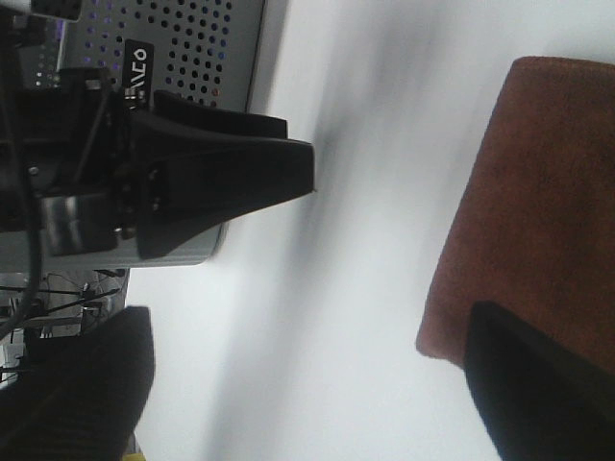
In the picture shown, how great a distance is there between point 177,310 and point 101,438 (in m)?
0.427

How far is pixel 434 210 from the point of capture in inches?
10.17

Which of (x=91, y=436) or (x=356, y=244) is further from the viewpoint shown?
(x=356, y=244)

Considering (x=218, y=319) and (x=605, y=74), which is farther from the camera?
(x=218, y=319)

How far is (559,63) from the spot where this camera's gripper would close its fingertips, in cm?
14.9

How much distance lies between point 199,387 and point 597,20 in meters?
0.414

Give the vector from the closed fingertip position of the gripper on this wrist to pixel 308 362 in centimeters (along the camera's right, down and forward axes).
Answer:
(0.1, 7.0, 20.8)

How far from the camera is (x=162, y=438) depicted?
510mm

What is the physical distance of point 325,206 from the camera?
0.328 meters

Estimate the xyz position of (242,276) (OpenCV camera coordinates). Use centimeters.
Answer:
(-5.5, 5.3, 40.6)

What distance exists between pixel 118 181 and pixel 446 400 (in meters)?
0.187

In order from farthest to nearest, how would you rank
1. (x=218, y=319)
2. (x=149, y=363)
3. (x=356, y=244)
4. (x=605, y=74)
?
1. (x=218, y=319)
2. (x=356, y=244)
3. (x=605, y=74)
4. (x=149, y=363)

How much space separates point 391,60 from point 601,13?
0.115 m

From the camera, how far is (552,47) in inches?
8.56

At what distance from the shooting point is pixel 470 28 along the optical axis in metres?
0.252

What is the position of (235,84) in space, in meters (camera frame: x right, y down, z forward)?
(-0.062, -0.111, 0.415)

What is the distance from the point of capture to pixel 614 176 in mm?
172

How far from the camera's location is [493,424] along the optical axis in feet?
0.352

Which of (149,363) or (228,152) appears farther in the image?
(228,152)

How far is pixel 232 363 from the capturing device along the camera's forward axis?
408 mm

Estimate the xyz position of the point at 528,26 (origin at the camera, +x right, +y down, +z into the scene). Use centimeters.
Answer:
(10.3, -8.8, 22.7)

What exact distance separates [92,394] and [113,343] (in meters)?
0.011

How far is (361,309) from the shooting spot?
0.962 ft

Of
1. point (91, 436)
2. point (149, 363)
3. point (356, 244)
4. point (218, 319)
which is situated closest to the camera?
point (91, 436)

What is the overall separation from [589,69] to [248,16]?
0.298 m

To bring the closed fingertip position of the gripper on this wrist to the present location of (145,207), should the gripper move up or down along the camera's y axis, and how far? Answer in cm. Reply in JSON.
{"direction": "up", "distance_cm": 3.4}

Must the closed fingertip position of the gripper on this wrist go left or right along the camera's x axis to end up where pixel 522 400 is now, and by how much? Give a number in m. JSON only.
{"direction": "right", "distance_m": 0.042}
